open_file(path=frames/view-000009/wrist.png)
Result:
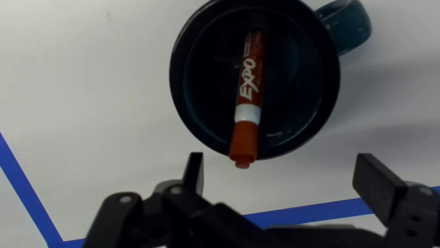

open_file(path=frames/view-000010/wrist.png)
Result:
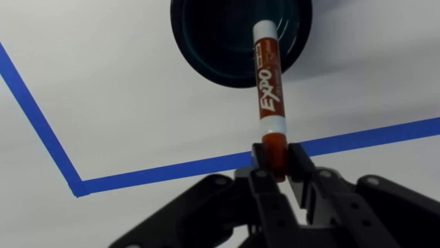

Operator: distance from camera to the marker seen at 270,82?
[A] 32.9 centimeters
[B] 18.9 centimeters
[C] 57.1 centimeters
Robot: B
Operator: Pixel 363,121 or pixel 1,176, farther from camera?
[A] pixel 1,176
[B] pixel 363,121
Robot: A
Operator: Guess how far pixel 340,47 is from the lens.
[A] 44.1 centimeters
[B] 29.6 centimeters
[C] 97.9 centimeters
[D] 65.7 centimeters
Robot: B
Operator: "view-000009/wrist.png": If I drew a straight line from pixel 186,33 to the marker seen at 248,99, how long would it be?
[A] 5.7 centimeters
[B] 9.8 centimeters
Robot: A
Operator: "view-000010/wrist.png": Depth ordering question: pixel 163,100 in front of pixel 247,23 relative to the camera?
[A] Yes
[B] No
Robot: B
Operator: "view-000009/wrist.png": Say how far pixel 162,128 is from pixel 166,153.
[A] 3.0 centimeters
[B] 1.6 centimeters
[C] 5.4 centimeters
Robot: A
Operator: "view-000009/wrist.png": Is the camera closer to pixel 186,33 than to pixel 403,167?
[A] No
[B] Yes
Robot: B
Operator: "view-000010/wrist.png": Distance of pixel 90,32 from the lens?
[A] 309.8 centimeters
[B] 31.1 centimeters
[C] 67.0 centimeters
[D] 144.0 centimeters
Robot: B
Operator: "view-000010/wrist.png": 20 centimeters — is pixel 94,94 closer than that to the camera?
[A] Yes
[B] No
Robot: B
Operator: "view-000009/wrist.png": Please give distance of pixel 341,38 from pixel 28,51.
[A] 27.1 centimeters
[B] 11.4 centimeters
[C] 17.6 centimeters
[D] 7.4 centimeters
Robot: A
